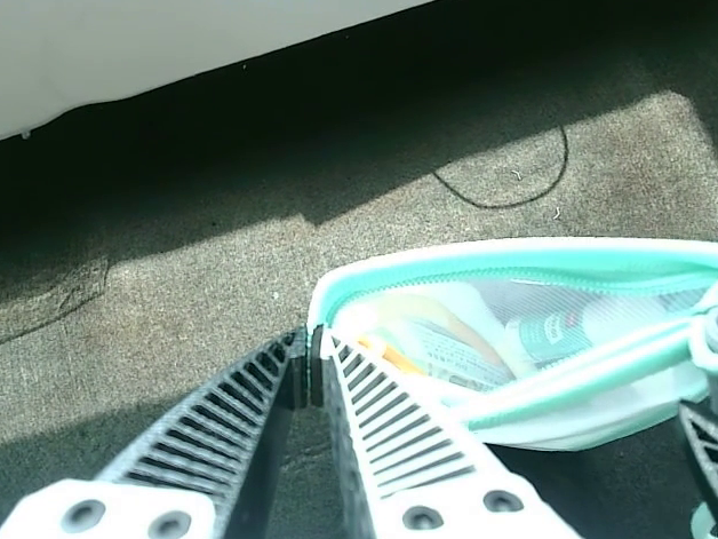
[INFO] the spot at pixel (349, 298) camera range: 16.2 centimeters
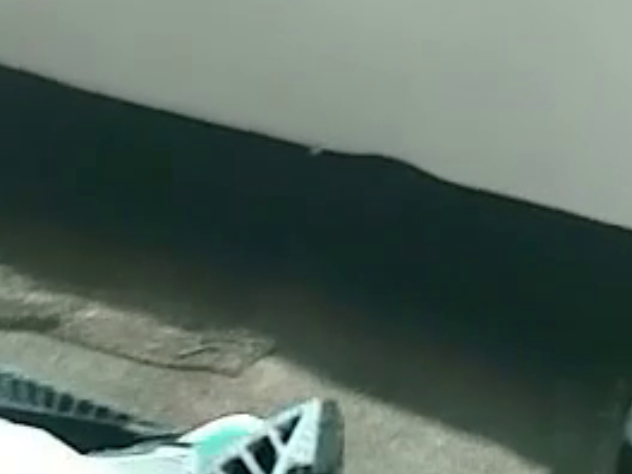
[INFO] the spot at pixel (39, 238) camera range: 61.5 centimeters
